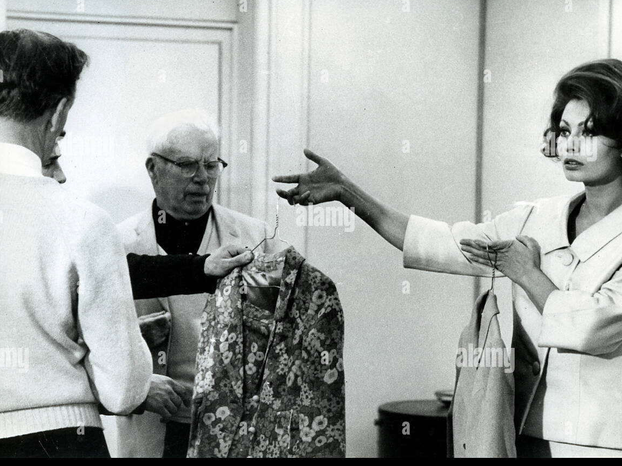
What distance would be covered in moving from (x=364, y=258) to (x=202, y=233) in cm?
55

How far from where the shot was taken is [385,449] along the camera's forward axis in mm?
2667

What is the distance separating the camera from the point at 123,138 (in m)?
2.60

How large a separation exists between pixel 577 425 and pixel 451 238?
702 millimetres

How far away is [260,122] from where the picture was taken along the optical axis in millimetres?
2645

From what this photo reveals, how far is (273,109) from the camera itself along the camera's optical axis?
2.66 m

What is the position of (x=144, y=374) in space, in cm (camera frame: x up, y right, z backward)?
(-40, -47, -227)

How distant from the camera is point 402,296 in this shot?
271 cm

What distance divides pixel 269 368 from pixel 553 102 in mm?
1266

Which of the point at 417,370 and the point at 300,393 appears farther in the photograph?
the point at 417,370

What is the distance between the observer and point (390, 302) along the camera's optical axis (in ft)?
8.86

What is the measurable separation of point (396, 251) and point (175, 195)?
0.76m

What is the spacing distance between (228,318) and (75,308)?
44 centimetres

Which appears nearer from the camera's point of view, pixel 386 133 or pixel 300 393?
pixel 300 393

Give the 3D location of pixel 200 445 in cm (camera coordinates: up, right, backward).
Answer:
(-61, -32, -230)

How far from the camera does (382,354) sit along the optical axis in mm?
2694

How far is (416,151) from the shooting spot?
8.92ft

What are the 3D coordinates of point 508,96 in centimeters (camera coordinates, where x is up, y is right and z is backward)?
(47, 67, -271)

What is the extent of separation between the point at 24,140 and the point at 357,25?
115 cm

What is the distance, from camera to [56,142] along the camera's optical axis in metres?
2.52
